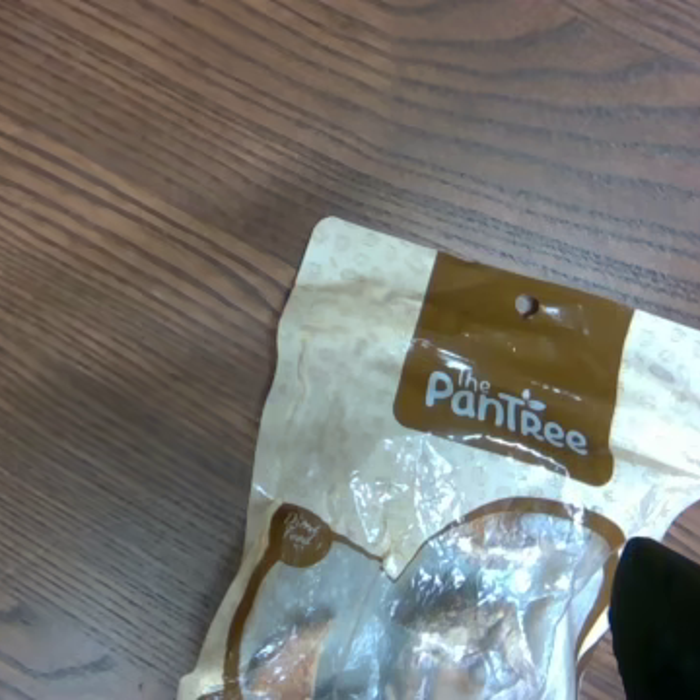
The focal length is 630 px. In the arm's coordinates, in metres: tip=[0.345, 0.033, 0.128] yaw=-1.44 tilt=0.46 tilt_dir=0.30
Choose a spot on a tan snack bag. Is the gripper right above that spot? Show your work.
Tan snack bag: pixel (506, 419)
Where the gripper would land: (294, 450)
Error right in the picture ≈ 0.067 m
Error up in the picture ≈ 0.012 m
Picture right, in the arm's axes = (cos(yaw), sin(yaw)) = (cos(-1.44), sin(-1.44)) = (0.130, -0.991)
Picture up, in the arm's axes = (-sin(yaw), cos(yaw)) = (0.991, 0.130)
Move = error right × picture right + error up × picture up = 0.067 × (0.130, -0.991) + 0.012 × (0.991, 0.130) = (0.021, -0.065) m
New position = tip + move = (0.345, 0.033) + (0.021, -0.065) = (0.366, -0.032) m
Distance to move = √(0.021² + (-0.065)²) = 0.068 m
Lined up (within 0.02 m)? 0.068 ≥ 0.02, so no
